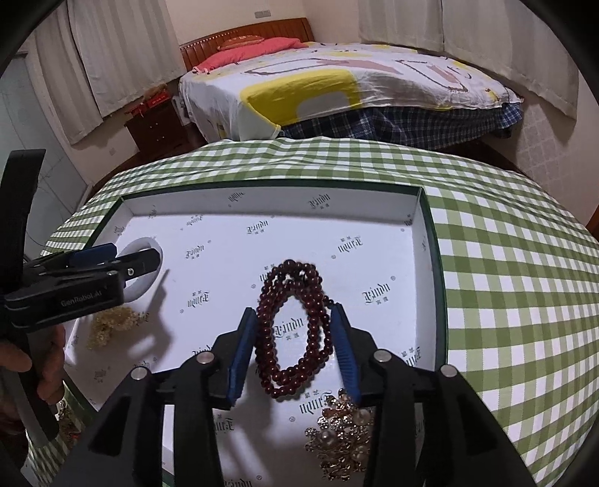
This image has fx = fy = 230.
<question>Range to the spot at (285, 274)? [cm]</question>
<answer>14.6</answer>
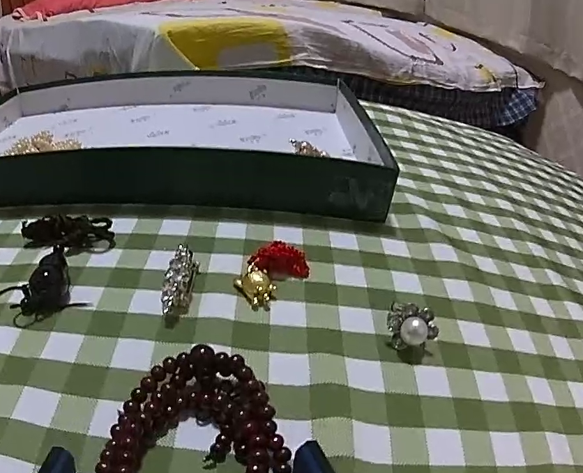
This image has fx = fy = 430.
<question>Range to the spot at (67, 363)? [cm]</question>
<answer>13.5</answer>
